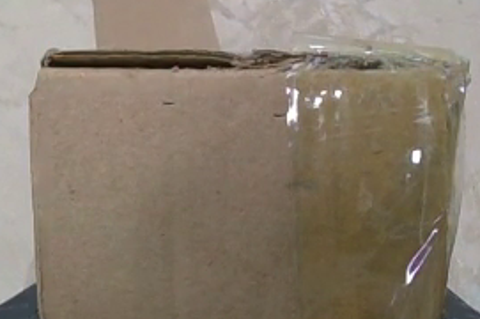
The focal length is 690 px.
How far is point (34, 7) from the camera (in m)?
0.524
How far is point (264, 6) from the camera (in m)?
0.519
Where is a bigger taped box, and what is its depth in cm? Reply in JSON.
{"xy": [245, 213], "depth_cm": 9.7}
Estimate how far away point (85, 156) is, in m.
0.098
